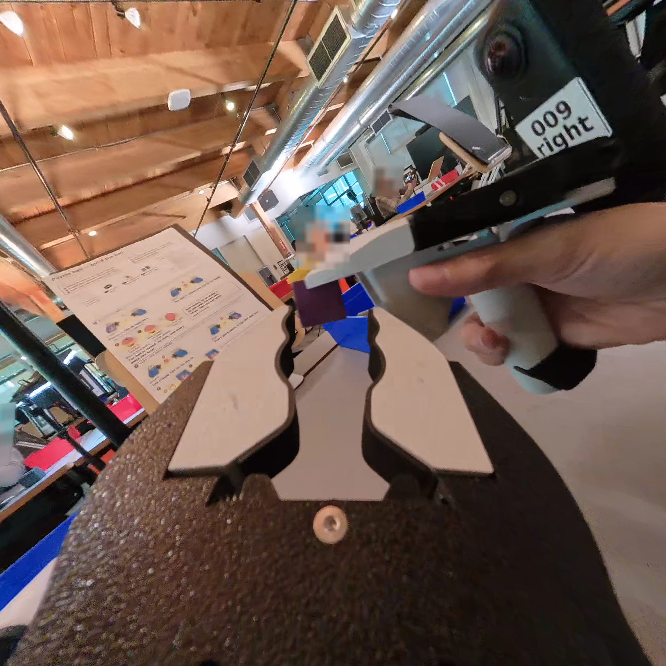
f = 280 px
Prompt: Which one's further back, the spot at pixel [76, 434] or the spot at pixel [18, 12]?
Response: I'd go with the spot at pixel [18, 12].

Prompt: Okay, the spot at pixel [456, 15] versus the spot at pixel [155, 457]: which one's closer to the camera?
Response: The closer one is the spot at pixel [155, 457].

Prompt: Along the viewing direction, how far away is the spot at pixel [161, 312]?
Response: Maybe 57 cm.

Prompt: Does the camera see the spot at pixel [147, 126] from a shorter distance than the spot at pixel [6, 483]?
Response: No

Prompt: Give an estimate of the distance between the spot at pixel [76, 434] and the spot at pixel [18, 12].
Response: It comes to 307 cm.

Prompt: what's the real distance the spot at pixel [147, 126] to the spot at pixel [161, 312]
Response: I get 475 cm.

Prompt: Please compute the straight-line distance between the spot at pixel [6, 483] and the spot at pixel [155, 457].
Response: It's about 257 cm.

